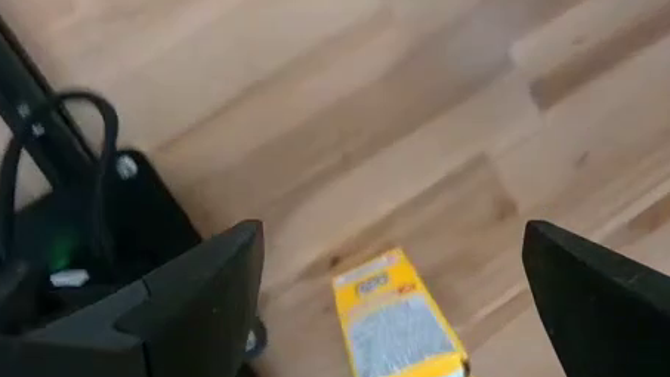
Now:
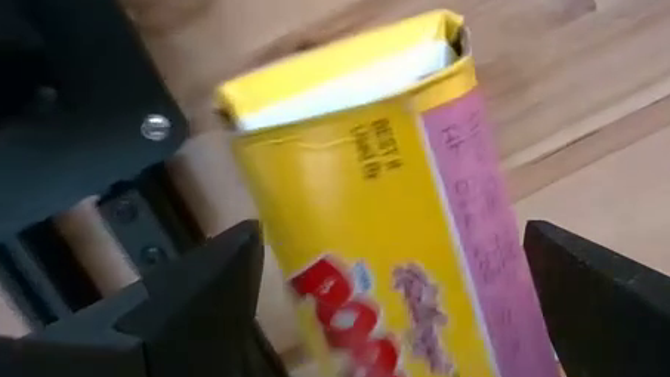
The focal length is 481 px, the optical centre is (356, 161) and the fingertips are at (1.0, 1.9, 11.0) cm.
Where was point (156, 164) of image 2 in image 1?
[244, 364]
